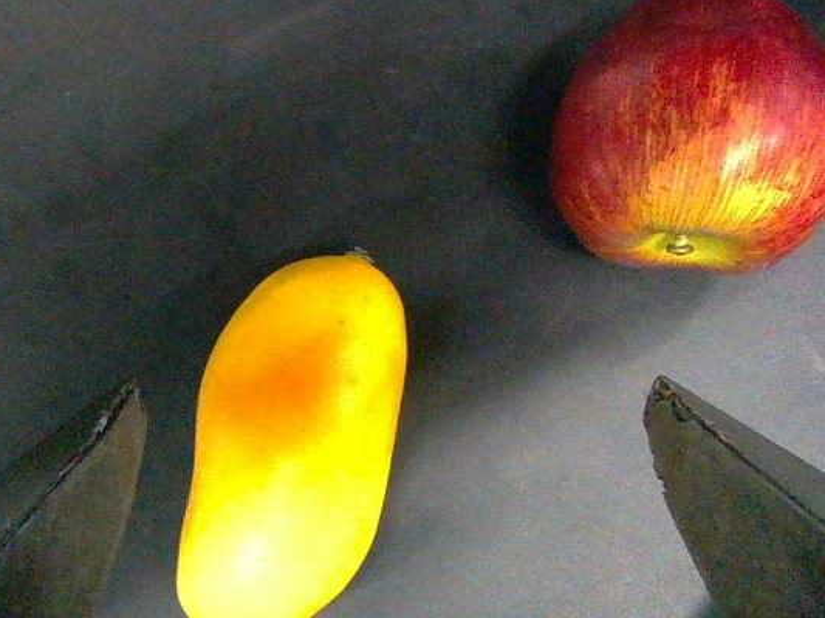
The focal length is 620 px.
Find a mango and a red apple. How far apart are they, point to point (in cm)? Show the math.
Mango: pixel (304, 378), depth ≈ 17.0 cm
Red apple: pixel (689, 149), depth ≈ 15.0 cm
Gap across the image ≈ 11.3 cm
Depth gap = 17.0 − 15.0 = 2.0 cm
Straight-line distance = √(gap across the image² + depth gap²) = √(11.3² + 2.0²) = 11.5 cm
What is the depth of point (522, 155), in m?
0.224
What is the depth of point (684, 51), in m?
0.156
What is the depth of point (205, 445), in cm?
18.0
